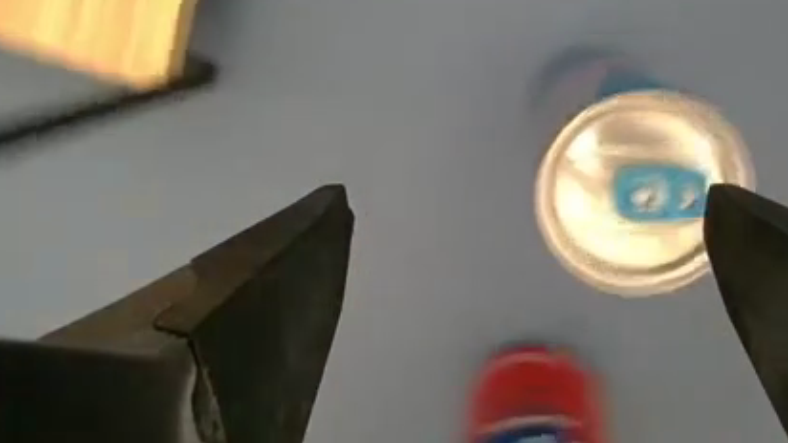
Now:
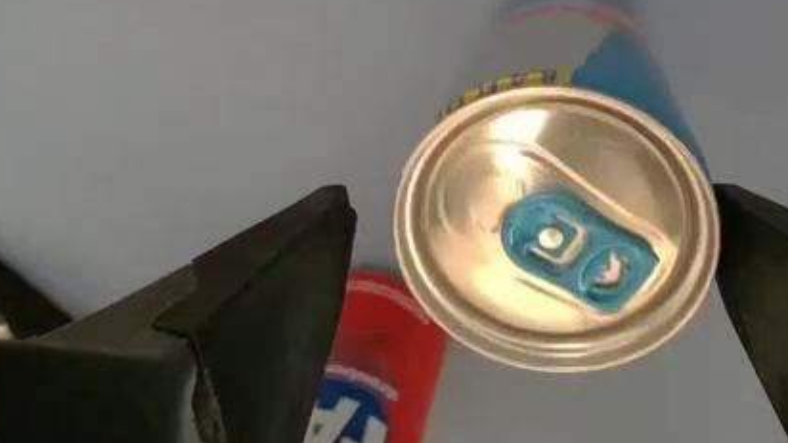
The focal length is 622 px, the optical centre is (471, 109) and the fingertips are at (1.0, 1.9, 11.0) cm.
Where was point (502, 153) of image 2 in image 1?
[584, 164]
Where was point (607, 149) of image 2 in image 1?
[643, 129]
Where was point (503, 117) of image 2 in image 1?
[572, 144]
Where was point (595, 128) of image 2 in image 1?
[628, 122]
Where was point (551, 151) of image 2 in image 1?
[612, 145]
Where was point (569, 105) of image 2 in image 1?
[605, 117]
